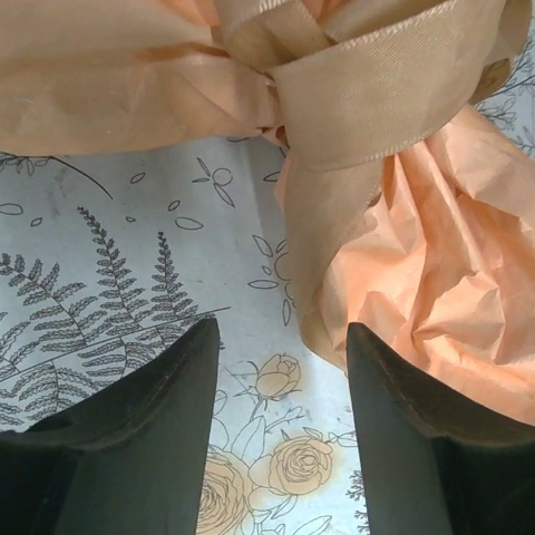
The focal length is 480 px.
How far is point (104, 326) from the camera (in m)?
0.17
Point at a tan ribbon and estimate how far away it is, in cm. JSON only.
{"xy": [377, 71], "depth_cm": 9.4}
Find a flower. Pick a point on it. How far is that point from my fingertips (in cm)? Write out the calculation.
Where the fingertips would meet: at (285, 333), depth ≈ 14.9 cm
Flower: at (278, 376), depth ≈ 18.8 cm
Forward = object depth − fingertip depth = 18.8 − 14.9 = 3.9 cm
Right of the fingertips ≈ -0.3 cm
Down from the fingertips ≈ 2.2 cm
Distance = √(forward² + right² + down²) = √(3.9² + (-0.3)² + 2.2²) = 4.5 cm
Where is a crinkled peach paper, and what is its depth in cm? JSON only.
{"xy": [448, 251], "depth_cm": 14.6}
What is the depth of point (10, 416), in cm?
16.9
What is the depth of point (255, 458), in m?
0.19
